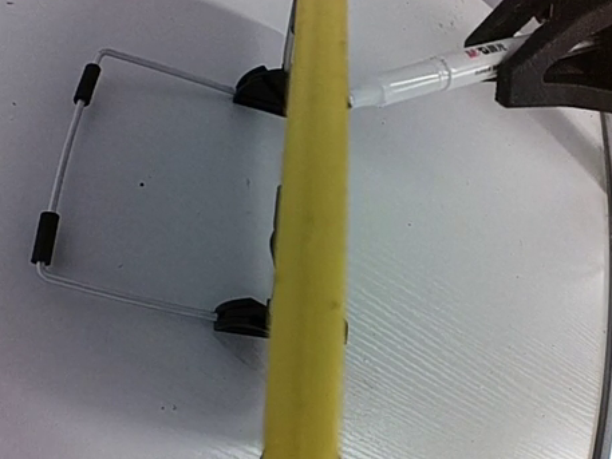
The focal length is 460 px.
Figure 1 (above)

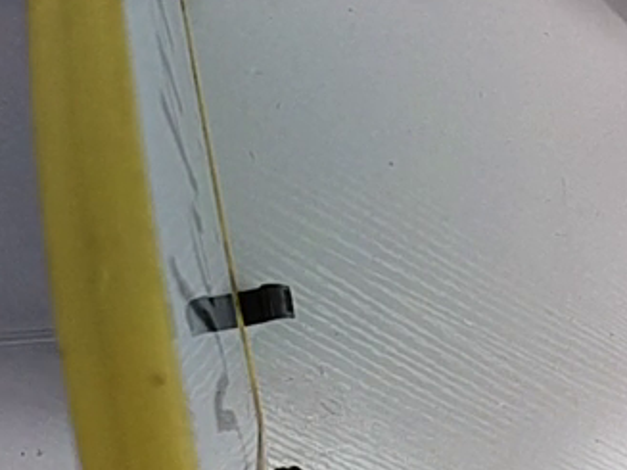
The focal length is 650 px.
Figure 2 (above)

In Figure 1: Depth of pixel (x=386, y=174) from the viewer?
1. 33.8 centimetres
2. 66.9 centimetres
1. 33.8 centimetres
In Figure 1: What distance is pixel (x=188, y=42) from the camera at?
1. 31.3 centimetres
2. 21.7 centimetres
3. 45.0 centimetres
1. 31.3 centimetres
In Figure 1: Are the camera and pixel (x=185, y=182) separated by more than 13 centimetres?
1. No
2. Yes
2. Yes
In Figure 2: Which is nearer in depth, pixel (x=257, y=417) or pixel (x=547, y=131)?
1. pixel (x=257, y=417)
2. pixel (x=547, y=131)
1. pixel (x=257, y=417)
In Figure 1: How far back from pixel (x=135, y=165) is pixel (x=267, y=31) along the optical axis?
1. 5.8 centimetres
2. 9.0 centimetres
2. 9.0 centimetres
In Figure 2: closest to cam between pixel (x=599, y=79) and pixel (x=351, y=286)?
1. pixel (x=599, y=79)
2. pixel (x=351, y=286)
2. pixel (x=351, y=286)
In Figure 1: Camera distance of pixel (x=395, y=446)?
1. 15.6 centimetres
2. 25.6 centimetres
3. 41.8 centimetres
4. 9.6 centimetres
2. 25.6 centimetres
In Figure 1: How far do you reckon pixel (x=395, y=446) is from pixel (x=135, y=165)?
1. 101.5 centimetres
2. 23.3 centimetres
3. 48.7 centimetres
2. 23.3 centimetres
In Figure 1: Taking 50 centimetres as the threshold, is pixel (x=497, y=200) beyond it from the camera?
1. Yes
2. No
2. No
